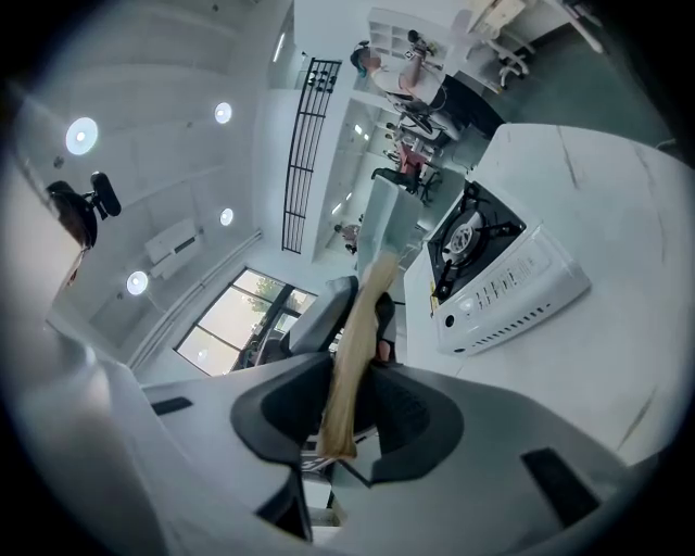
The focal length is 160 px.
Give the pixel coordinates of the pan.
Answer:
[386,223]

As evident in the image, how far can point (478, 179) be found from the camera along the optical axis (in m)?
0.291

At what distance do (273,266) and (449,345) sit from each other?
6.120 metres

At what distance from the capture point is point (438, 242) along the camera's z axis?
401mm

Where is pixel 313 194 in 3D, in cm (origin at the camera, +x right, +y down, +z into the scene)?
(-106.5, -244.2, 462.4)

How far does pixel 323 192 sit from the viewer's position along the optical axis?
4525mm

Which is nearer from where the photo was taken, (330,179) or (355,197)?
(330,179)

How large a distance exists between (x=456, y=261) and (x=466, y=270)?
0.120ft

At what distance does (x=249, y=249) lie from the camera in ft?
18.882

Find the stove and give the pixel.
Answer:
(510, 283)

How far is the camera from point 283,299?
5.058 meters

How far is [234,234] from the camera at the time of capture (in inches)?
191.48

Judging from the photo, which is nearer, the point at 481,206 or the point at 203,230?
the point at 481,206

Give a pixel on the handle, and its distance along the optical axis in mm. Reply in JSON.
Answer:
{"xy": [353, 359], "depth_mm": 90}

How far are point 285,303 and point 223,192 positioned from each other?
3.875 meters

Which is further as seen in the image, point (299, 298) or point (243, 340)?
point (299, 298)

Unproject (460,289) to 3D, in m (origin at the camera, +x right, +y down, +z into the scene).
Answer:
(0.211, 0.026, 0.272)

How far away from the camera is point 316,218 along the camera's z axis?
5149 mm

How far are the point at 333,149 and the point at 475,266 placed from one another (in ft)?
15.744

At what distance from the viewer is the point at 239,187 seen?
13.802 ft
